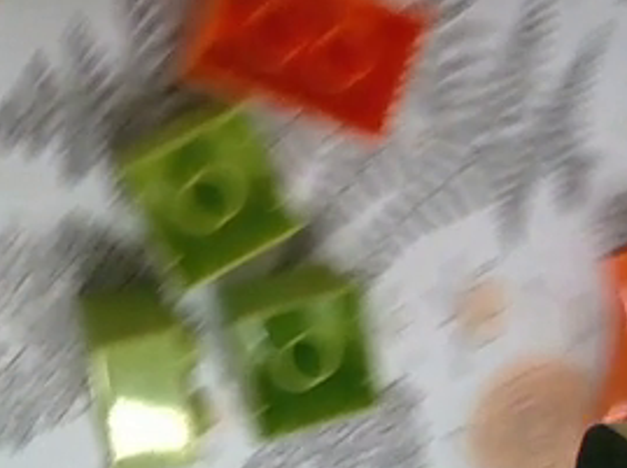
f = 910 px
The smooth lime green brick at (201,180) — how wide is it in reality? Roughly 2.9 centimeters.
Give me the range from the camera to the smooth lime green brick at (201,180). Roughly 19.8 centimeters.
